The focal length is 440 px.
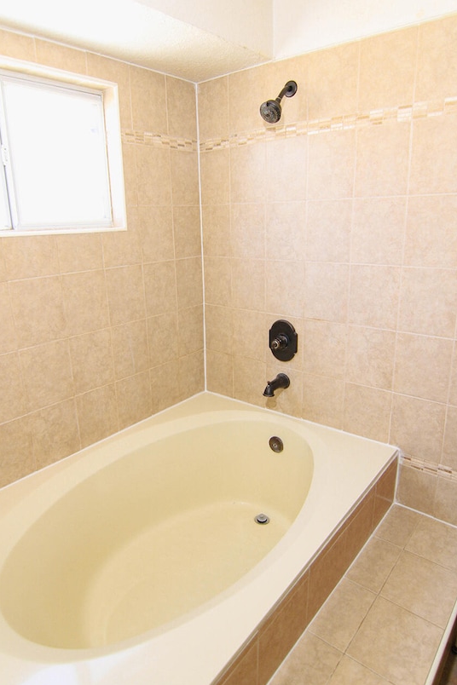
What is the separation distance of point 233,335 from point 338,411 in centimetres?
70

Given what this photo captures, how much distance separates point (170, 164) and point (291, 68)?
706mm

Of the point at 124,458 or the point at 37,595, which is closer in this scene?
the point at 37,595

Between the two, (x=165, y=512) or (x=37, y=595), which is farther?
(x=165, y=512)

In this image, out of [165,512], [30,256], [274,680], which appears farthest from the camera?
[165,512]

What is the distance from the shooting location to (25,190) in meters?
1.74

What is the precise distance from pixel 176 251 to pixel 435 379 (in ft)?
4.53

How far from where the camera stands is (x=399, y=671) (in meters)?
1.34

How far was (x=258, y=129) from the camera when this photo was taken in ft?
6.80

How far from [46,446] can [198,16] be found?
1.81m

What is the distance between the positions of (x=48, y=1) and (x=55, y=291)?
1.00m

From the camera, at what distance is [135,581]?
70.6 inches

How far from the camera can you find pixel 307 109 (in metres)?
1.90

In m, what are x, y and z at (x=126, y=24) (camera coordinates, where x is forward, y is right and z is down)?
(1.50, -0.36, -1.14)

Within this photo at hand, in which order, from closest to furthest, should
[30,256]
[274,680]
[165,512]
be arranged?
1. [274,680]
2. [30,256]
3. [165,512]

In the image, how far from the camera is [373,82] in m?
1.71

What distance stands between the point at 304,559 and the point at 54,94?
6.60ft

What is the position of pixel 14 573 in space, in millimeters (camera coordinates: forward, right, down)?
(1438, -707, 760)

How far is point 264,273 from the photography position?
223 centimetres

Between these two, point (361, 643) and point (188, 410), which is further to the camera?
point (188, 410)

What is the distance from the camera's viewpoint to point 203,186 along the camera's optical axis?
2360 millimetres

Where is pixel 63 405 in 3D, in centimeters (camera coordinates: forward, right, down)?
(192, -73, 28)

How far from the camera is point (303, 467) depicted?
2.10 meters
